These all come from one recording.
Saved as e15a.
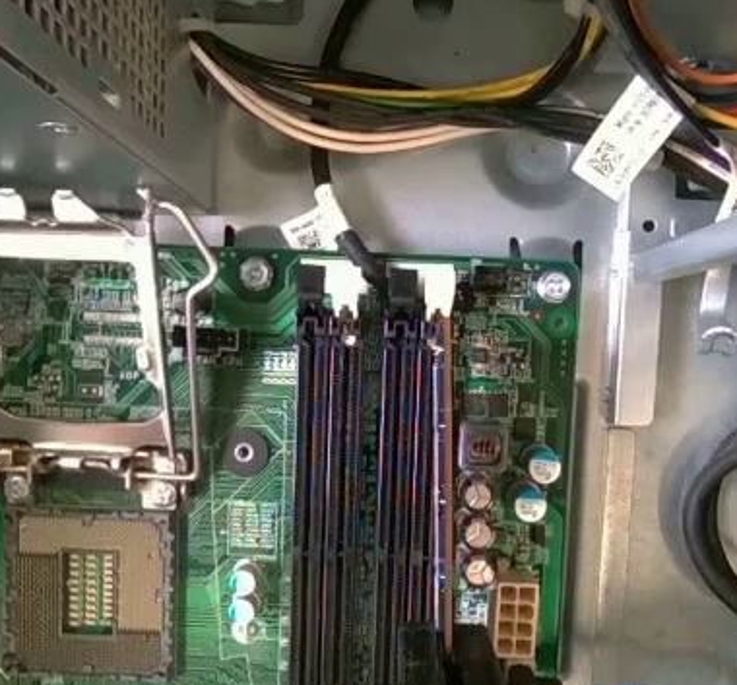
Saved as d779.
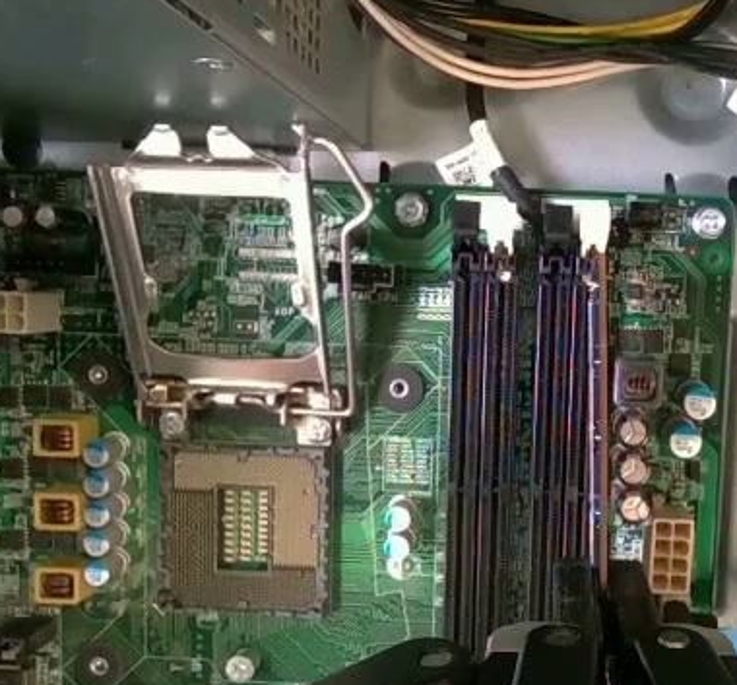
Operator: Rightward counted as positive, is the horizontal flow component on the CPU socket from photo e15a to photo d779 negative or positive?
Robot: Positive.
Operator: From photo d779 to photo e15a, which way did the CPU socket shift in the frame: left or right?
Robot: Left.
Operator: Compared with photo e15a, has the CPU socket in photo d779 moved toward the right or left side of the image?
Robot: Right.
